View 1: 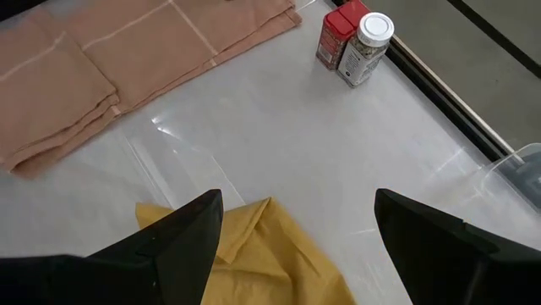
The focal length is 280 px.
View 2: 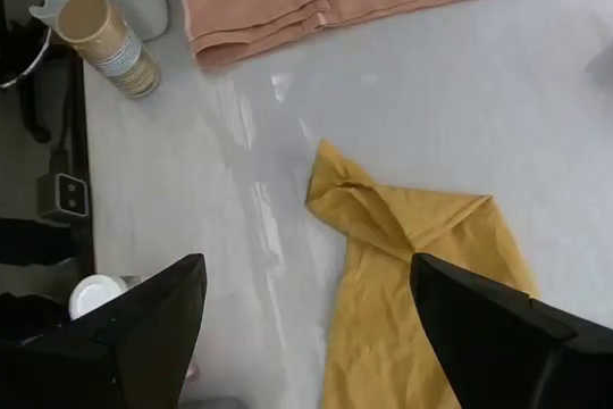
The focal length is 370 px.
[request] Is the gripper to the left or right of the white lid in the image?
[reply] Right.
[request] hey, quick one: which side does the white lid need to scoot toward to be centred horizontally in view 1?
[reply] Left.
